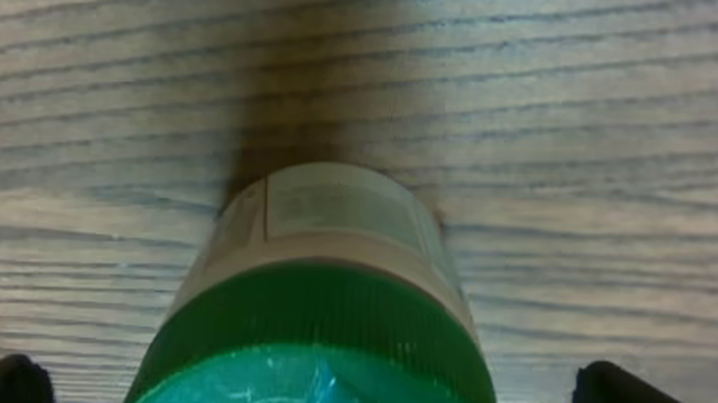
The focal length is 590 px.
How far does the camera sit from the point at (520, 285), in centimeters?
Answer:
Maybe 17.3 cm.
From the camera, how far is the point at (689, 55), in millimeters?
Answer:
Around 150 mm.
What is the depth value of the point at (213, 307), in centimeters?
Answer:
Estimated at 9.2 cm.
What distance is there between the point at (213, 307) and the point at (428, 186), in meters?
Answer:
I'd say 0.084 m.
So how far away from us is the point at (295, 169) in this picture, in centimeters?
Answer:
Estimated at 15.5 cm.
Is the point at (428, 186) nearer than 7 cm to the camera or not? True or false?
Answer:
False
